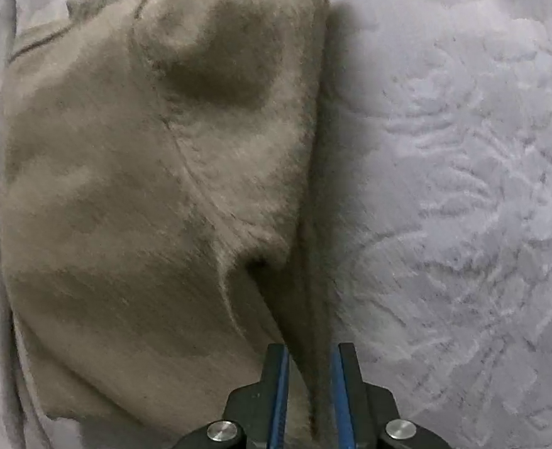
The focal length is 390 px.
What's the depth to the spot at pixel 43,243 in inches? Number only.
6.8
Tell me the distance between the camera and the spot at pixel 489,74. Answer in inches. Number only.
5.0
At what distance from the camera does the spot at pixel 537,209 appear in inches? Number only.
4.7
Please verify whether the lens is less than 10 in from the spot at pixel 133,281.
yep
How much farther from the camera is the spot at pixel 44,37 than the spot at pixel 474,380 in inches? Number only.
3.4
